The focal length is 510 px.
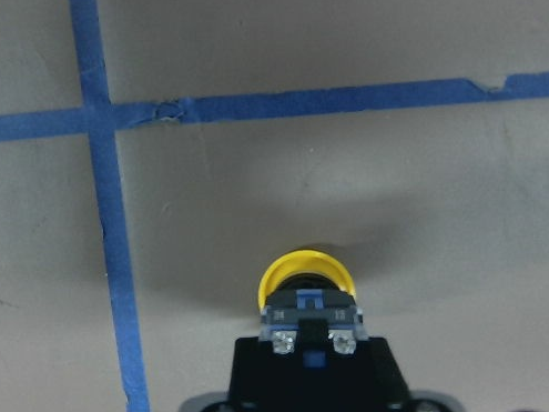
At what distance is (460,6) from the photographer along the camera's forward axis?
0.195m

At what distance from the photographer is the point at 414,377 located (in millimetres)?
227

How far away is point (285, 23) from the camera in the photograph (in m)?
0.194

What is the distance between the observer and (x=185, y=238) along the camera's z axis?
210 mm

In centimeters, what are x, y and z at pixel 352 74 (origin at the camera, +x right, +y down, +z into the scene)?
(3.0, -5.1, 19.9)

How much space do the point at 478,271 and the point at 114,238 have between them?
151 mm

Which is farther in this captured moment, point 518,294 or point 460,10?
point 518,294

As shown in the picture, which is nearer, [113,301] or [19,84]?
[19,84]

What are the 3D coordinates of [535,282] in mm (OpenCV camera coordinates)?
(110, 32, 220)

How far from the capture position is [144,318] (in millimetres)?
216

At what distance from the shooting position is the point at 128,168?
0.202 metres

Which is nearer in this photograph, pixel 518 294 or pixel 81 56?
pixel 81 56

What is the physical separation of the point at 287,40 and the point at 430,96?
6.0cm

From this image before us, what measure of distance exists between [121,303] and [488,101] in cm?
17.0

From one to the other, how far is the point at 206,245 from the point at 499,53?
139 millimetres

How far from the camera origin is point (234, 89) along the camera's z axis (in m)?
0.198

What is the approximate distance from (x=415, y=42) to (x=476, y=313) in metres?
0.116

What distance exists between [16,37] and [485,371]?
0.773 ft

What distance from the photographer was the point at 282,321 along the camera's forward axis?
15.0 centimetres

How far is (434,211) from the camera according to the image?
212 mm

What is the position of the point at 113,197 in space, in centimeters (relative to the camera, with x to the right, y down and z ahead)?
(-6.4, -0.4, 20.5)
